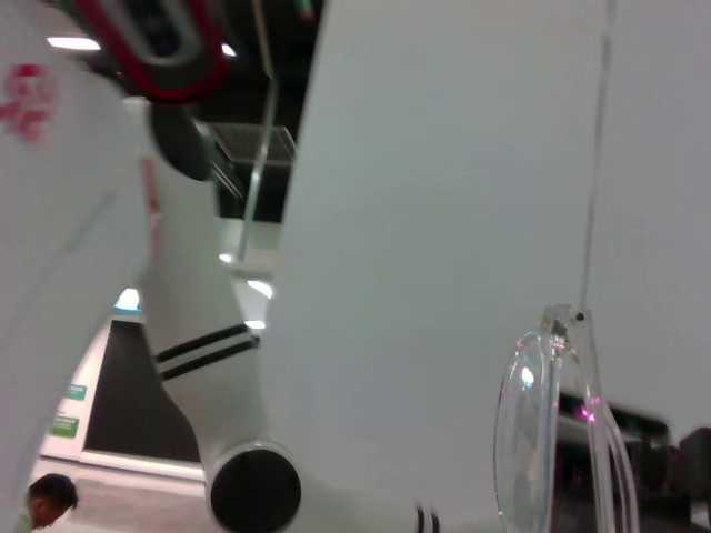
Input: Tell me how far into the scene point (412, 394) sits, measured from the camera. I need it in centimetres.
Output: about 77.4 cm
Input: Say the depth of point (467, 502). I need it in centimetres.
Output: about 73.6 cm
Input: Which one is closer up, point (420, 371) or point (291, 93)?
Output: point (420, 371)
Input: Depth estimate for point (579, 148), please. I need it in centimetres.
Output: about 81.0 cm
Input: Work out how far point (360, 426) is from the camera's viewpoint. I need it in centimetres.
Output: about 77.5 cm
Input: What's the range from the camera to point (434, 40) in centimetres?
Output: about 88.4 cm
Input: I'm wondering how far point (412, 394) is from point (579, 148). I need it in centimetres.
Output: about 35.5 cm
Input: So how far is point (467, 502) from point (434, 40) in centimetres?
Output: about 57.3 cm
